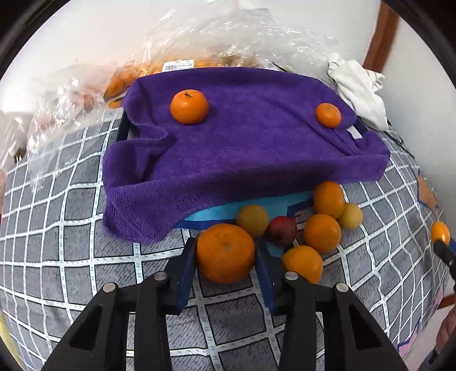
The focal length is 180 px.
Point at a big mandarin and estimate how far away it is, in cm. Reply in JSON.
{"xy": [225, 249], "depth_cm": 10.0}
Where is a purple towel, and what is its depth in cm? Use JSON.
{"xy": [260, 142], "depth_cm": 17.9}
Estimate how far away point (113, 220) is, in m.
0.117
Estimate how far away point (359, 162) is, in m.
0.147
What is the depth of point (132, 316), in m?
0.097
